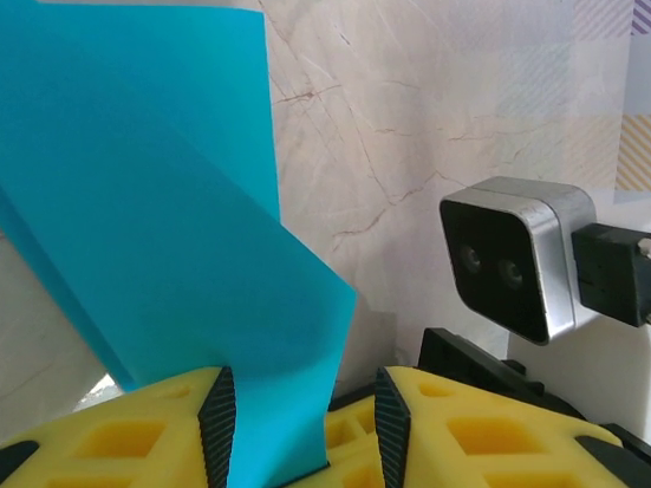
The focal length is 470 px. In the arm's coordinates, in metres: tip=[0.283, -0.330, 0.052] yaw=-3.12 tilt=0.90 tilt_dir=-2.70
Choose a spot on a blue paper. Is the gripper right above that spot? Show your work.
Blue paper: pixel (72, 114)
Where the gripper would land: (265, 374)
Error right in the image ~ -0.032 m
Error up in the image ~ 0.054 m
Image right, in the arm's axes = (cos(yaw), sin(yaw)) = (cos(-3.12), sin(-3.12)) = (-1.000, -0.022)
Image up, in the arm's axes = (-sin(yaw), cos(yaw)) = (0.022, -1.000)
Move = error right * image right + error up * image up = -0.032 * (-1.000, -0.022) + 0.054 * (0.022, -1.000) = (0.033, -0.053) m
New position = tip + move = (0.283, -0.330) + (0.033, -0.053) = (0.316, -0.383) m
Length of the move = sqrt(0.033**2 + (-0.053)**2) = 0.062 m
Lined up (within 0.02 m)? 0.062 >= 0.02, so no
